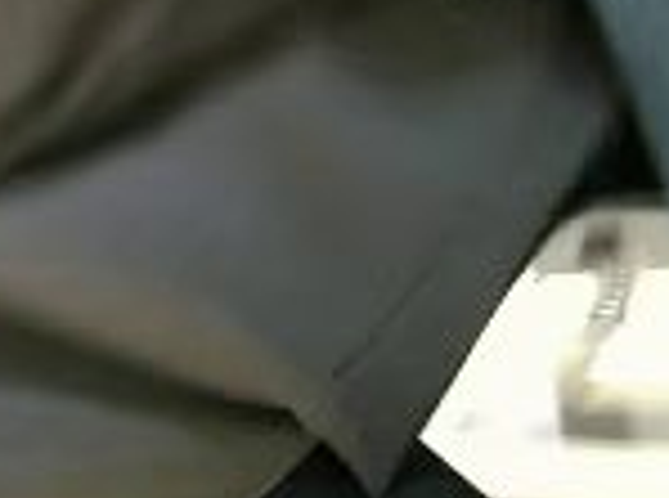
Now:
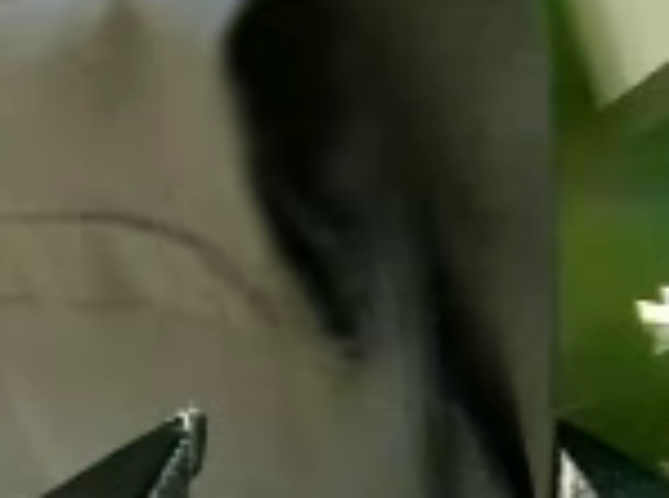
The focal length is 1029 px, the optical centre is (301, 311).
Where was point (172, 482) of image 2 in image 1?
on the gripper
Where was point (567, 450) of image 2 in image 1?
on the gripper
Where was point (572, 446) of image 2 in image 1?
on the gripper
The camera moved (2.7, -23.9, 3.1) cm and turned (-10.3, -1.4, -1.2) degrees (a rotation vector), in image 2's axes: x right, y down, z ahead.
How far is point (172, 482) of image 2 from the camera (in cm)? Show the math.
In image 1: it moves with the camera, so can't triangulate
Depth ≈ 15.3 cm
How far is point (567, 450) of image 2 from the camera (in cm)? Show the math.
In image 1: it moves with the camera, so can't triangulate
Depth ≈ 16.2 cm
